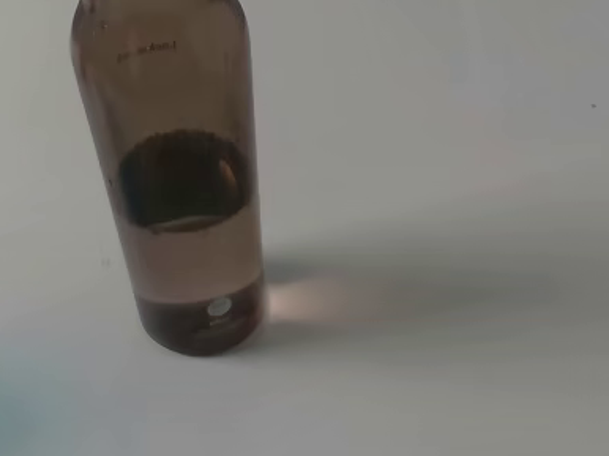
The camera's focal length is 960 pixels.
1. the spot at (425, 267) vs the spot at (115, 97), which is further away
Answer in JSON.
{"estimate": "spot at (425, 267)"}
2. Hey, which is nearer the camera, the spot at (442, 299) or the spot at (231, 37)? Answer in JSON.
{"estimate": "spot at (231, 37)"}
3. The spot at (26, 436) vs the spot at (194, 106): is the first one nearer the camera? Answer in JSON.
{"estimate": false}
4. What is the depth value of the spot at (7, 340) (m)? Answer in JSON.
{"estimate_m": 0.451}
5. For the log: distance between the spot at (26, 436) and the spot at (425, 267) (m)? Answer in JSON.
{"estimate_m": 0.207}
6. Give an estimate of the distance between the spot at (7, 340) and the spot at (231, 37). (in m) Answer in JSON.
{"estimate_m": 0.205}
7. Calculate the distance from the spot at (442, 299) to the spot at (194, 106). (in m) Answer in JSON.
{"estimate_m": 0.187}
